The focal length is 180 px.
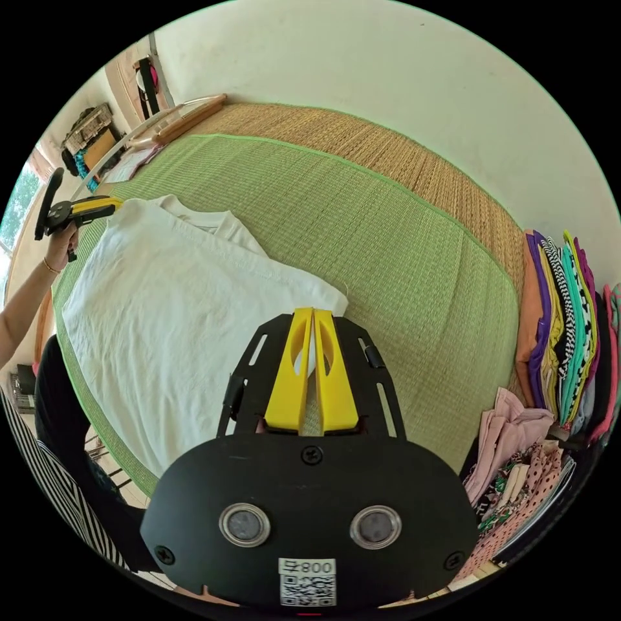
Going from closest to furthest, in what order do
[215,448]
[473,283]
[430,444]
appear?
[215,448], [430,444], [473,283]

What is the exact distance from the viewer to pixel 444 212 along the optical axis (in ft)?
0.808

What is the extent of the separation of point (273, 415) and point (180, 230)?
1.009 feet

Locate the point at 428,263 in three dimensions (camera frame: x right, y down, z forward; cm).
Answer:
(16.9, -7.5, 22.4)

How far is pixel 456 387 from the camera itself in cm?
19.0

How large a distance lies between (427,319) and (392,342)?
6.1 cm

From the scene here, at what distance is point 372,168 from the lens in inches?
10.38

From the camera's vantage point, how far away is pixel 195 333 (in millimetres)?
195

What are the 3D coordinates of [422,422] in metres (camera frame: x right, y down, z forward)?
(0.142, 0.137, 0.182)

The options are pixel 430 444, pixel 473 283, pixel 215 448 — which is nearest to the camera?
pixel 215 448

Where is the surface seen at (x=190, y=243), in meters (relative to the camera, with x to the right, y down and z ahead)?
(-0.179, -0.106, 0.219)

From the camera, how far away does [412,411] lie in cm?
18.6

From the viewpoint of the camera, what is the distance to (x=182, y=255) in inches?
8.51

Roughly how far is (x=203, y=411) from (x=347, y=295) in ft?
0.744

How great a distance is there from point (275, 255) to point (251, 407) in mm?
199

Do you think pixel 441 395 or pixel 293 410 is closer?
pixel 293 410

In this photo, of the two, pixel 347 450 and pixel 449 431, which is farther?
pixel 449 431

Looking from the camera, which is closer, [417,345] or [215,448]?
[215,448]

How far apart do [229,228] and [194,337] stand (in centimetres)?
15.5

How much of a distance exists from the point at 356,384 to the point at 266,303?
15.6cm

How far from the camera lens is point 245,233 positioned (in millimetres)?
221

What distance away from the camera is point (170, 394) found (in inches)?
7.14

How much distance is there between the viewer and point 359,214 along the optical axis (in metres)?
0.238
